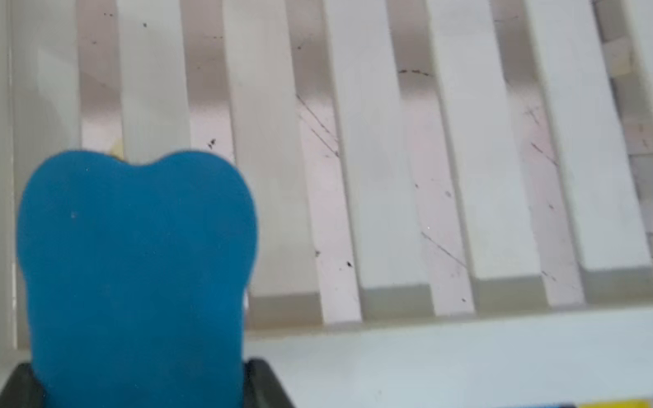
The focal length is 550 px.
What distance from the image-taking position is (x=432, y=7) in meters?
0.178

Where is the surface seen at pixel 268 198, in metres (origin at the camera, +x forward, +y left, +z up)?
(0.161, 0.017, 0.002)

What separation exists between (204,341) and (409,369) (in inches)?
3.33

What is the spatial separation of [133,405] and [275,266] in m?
0.079

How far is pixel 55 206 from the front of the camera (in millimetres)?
81

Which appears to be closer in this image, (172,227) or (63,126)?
(172,227)

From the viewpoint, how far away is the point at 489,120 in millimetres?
182

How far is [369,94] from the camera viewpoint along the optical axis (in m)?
0.171

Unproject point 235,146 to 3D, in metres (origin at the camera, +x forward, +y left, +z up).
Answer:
(0.159, 0.026, 0.015)

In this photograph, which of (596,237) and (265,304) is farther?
(596,237)

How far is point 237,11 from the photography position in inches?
6.27

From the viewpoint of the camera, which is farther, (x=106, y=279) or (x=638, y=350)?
(x=638, y=350)

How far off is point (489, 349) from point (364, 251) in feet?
0.114

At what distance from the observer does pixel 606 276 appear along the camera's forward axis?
0.624ft

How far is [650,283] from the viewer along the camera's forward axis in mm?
194

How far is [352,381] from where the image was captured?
0.516 feet

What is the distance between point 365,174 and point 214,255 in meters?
0.088

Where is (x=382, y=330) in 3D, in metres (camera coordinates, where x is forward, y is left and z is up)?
(0.160, -0.011, -0.028)

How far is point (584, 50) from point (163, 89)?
0.410 ft

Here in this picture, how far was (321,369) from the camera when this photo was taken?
15.5 centimetres

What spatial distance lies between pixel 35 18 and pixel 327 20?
0.285 ft

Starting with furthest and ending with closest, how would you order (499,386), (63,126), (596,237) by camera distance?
1. (596,237)
2. (499,386)
3. (63,126)

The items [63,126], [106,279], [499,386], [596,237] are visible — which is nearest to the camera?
[106,279]
